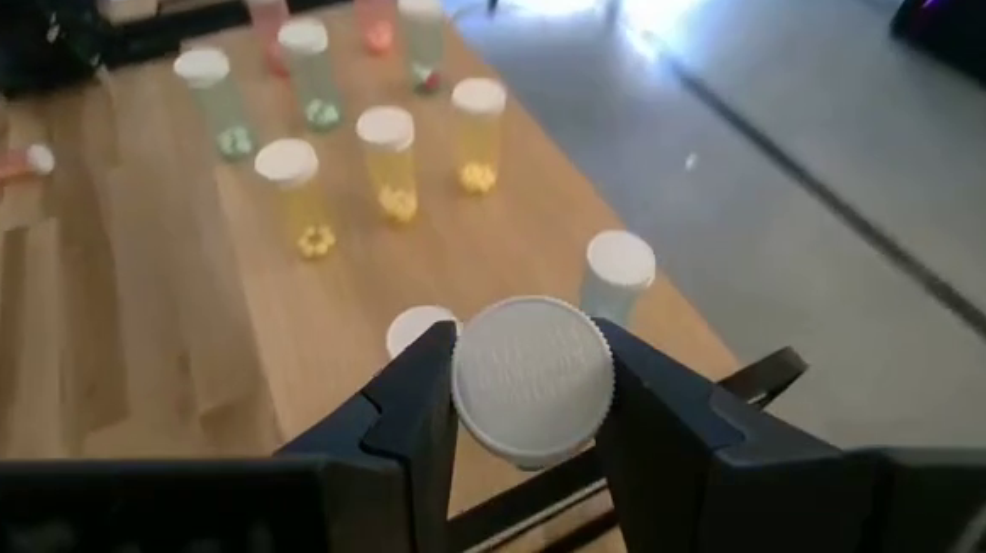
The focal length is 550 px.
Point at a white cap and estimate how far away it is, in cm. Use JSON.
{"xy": [533, 363], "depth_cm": 8.6}
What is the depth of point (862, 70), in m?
2.12
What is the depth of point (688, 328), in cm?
26.2
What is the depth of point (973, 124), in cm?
191.6
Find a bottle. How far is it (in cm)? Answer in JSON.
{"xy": [287, 163], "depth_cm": 24.3}
